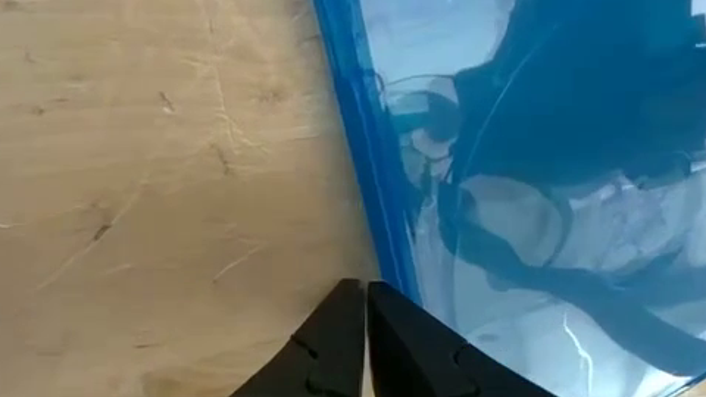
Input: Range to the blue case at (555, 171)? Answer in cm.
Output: approximately 11.9 cm
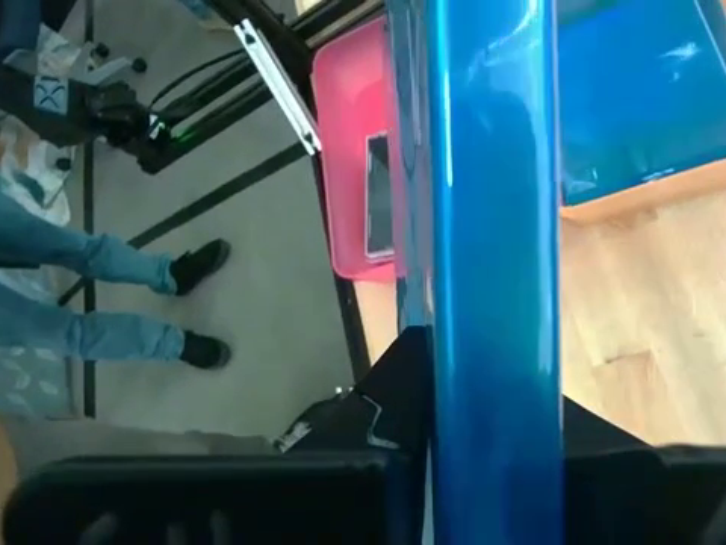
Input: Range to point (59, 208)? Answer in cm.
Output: approximately 253.1 cm
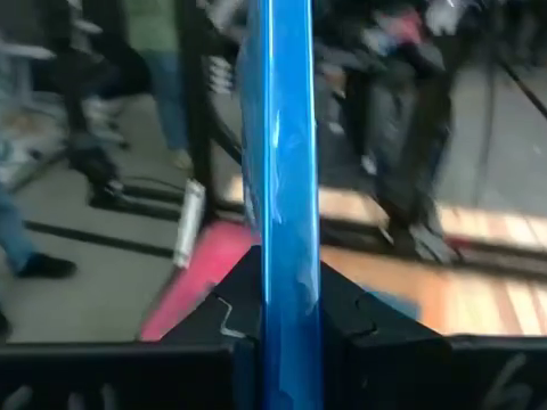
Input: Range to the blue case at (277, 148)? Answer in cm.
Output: approximately 7.7 cm
